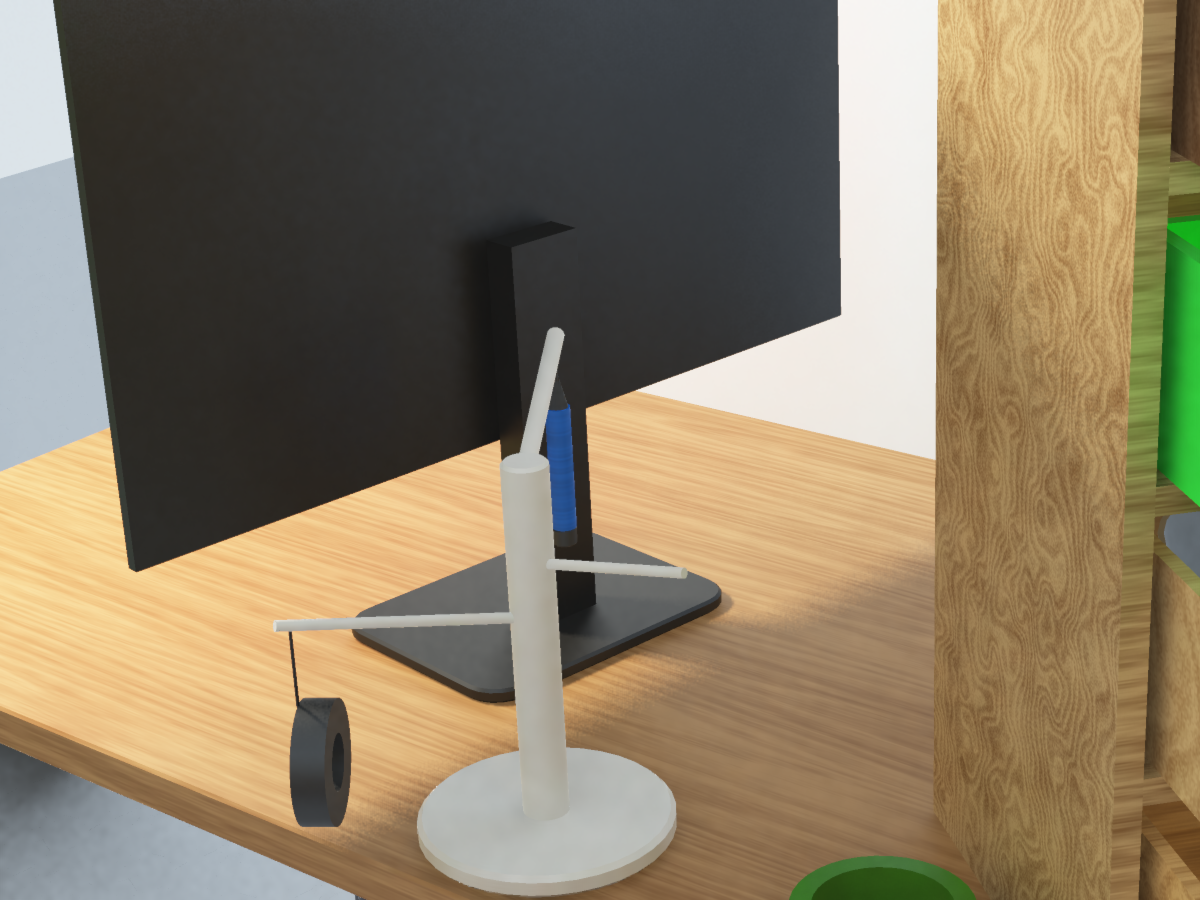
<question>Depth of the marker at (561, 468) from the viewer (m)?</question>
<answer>1.45</answer>
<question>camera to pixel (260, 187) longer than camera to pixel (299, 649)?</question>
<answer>No.</answer>
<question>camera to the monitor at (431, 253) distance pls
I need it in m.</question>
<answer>1.50</answer>
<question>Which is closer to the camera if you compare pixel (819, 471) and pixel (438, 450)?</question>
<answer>pixel (438, 450)</answer>
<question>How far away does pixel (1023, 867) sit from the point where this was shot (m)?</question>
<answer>1.23</answer>
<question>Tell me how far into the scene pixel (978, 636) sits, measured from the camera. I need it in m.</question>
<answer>1.26</answer>
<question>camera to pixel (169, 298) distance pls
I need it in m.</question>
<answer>1.37</answer>
